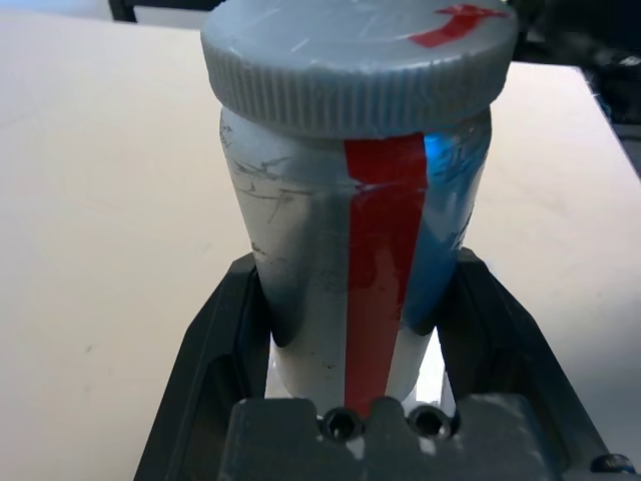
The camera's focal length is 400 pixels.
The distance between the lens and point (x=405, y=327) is 92 mm.
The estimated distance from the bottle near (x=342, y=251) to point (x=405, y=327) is 32 mm.
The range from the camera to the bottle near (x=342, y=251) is 71 mm.
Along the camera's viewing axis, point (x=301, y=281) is 80 mm out.
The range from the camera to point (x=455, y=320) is 92 mm.
